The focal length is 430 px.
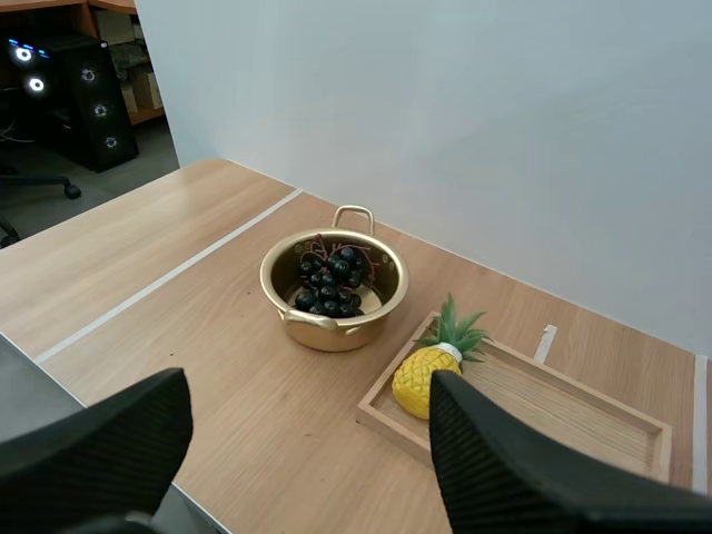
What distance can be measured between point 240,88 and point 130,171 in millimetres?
1801

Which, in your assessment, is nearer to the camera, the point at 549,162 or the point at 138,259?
the point at 549,162

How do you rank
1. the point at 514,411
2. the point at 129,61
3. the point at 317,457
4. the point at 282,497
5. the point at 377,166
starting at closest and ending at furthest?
1. the point at 282,497
2. the point at 317,457
3. the point at 514,411
4. the point at 377,166
5. the point at 129,61

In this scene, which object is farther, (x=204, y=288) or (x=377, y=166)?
(x=377, y=166)

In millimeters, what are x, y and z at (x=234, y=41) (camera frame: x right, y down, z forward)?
(-189, -349, 649)

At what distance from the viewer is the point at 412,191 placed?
2.037 feet

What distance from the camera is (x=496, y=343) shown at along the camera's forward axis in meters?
0.480

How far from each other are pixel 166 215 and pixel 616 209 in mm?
621

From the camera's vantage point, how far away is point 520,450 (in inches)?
2.80

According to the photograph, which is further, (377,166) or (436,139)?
(377,166)

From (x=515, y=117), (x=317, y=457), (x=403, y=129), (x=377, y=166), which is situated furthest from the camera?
(x=377, y=166)

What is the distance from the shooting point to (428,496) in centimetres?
37.2

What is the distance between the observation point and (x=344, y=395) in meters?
0.445

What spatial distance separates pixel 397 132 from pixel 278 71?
21.0cm

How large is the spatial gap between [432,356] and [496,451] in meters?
0.344

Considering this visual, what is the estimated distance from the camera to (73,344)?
47.4cm

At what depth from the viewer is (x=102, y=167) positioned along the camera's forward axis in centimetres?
219.1

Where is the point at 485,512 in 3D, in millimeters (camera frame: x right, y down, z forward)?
(23, 43, 77)

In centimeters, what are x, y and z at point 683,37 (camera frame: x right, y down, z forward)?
(28.2, -20.3, 37.1)

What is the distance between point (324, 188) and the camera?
0.716 m

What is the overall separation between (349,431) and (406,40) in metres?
0.441

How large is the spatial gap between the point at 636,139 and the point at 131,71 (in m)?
2.915

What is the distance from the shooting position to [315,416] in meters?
0.426
